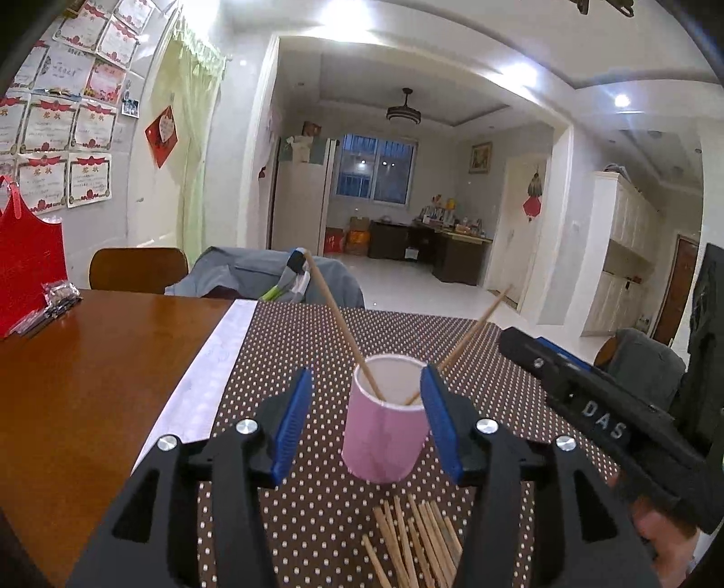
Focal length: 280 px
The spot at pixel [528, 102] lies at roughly 70.0in from the camera.
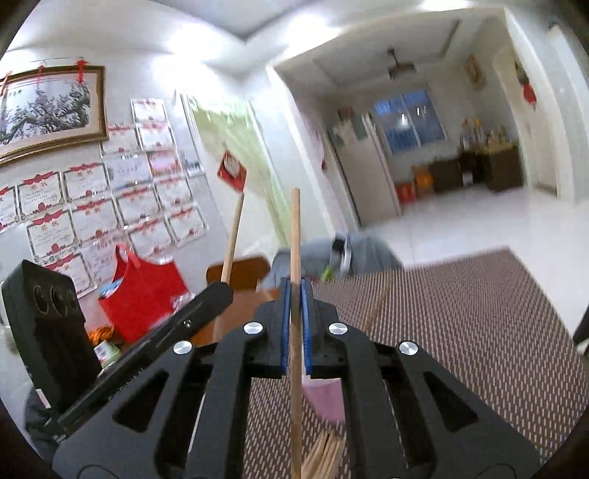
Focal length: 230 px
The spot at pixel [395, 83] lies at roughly 127.9in from the camera.
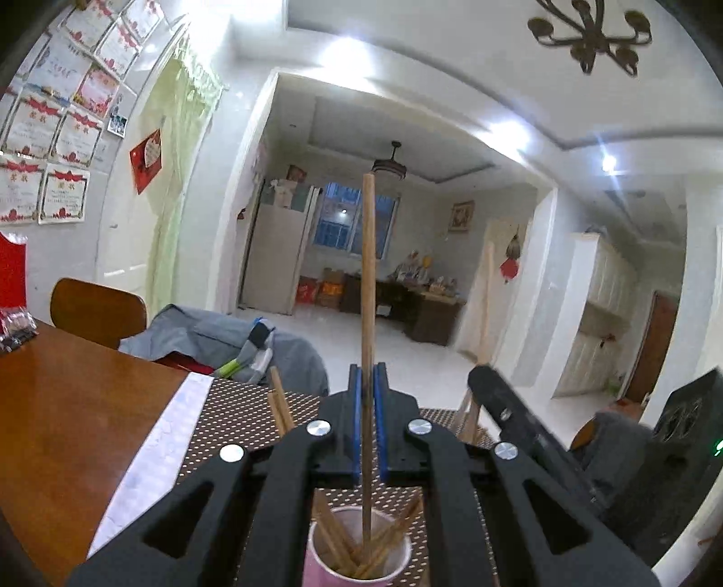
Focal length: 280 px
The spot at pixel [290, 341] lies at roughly 26.4in from the camera.
